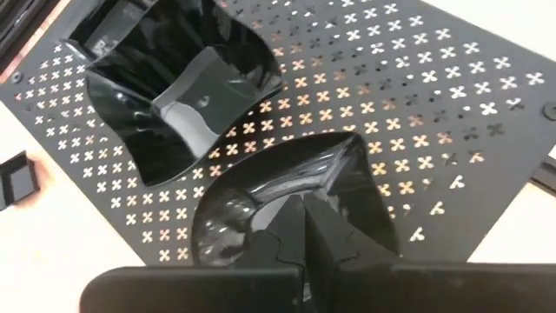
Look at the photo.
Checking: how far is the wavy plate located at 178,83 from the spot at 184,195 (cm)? It's about 7.1cm.
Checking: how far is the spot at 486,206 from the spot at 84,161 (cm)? It's about 23.5cm.
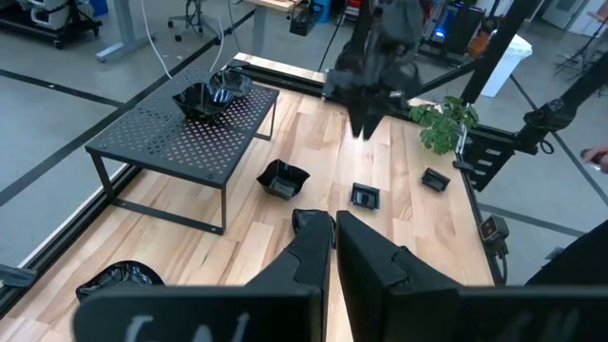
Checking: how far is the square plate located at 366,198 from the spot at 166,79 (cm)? It's about 233.3cm.
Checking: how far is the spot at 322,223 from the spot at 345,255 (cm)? It's about 1.1cm.
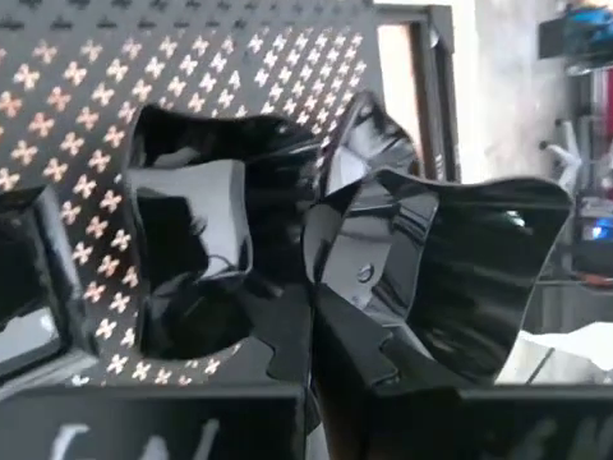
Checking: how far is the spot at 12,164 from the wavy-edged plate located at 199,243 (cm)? It's about 7.7cm.
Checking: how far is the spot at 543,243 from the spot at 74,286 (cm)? It's about 15.1cm.
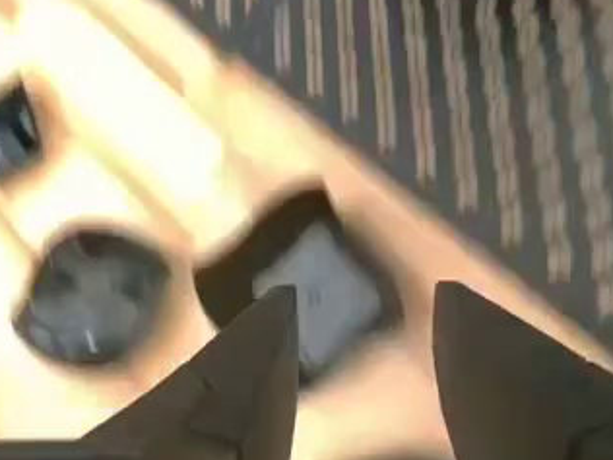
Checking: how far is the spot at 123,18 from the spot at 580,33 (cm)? It's about 32.7cm.
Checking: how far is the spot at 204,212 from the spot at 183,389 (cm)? It's about 31.1cm.
